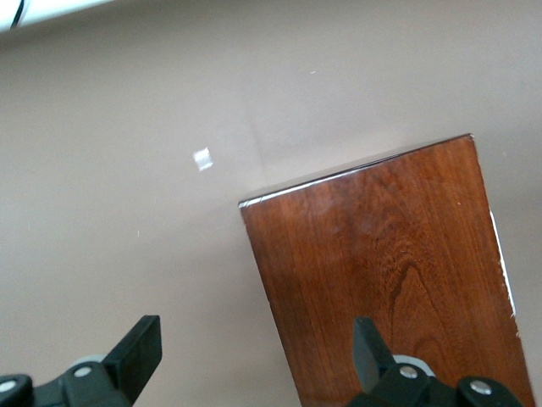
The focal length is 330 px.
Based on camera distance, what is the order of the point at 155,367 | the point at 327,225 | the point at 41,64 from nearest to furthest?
the point at 155,367
the point at 327,225
the point at 41,64

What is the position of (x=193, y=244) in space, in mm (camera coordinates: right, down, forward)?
(-137, 64, 560)

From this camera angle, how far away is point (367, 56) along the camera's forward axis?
538mm

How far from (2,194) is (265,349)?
52.0 centimetres

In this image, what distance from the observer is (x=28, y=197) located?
0.55m

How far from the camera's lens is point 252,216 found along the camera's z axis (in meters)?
0.35

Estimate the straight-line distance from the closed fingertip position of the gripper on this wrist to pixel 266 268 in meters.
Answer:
0.19

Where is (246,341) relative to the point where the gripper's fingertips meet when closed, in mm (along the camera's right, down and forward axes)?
(-38, 173, 411)

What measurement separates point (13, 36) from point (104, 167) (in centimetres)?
24.9

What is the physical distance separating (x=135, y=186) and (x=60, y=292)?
22.7 cm

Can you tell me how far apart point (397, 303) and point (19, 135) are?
0.63 meters

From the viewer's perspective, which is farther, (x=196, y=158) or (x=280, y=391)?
(x=280, y=391)

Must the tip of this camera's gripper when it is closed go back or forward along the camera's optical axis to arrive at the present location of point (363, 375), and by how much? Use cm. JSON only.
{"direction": "back", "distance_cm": 3.4}

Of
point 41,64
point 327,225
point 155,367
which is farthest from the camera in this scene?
point 41,64

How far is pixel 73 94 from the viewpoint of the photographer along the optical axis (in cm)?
53.5

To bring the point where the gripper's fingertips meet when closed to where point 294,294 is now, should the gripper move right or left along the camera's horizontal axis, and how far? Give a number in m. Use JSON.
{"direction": "right", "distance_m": 0.033}

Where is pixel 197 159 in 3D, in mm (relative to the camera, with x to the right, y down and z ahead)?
(-127, -79, 548)

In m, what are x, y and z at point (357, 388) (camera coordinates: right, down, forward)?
(0.094, 0.203, 0.364)

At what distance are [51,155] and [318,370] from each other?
1.741 feet

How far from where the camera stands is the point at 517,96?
0.55 meters

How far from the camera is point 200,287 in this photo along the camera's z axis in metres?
0.57

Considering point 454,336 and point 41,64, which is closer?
point 454,336

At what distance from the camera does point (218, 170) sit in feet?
1.80

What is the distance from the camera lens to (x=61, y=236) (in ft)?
1.82

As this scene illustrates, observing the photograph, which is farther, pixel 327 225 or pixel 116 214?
pixel 116 214

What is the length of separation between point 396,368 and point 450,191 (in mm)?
286

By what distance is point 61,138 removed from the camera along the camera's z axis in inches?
21.30
